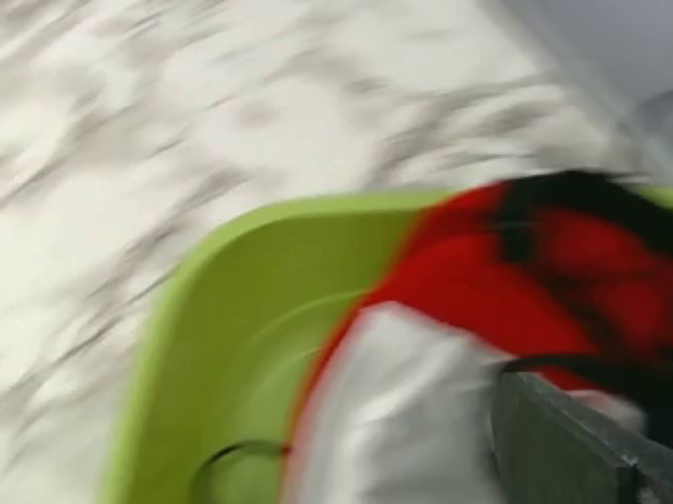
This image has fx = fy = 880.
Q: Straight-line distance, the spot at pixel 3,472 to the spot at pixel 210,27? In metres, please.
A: Roughly 0.266 m.
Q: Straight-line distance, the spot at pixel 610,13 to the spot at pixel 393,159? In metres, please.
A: Roughly 0.143 m.
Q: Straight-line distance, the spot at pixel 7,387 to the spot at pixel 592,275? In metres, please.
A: Roughly 0.264 m.
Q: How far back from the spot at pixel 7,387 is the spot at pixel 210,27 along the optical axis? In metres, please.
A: The spot at pixel 210,27 is farther by 0.097 m.
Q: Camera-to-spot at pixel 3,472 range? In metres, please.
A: The camera is 0.383 m from the spot at pixel 3,472.
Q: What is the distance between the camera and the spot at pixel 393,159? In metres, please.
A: It's 0.448 m away.
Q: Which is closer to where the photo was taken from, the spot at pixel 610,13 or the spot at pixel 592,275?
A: I'd say the spot at pixel 592,275.
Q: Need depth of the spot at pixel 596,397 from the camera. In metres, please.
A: 0.298 m.
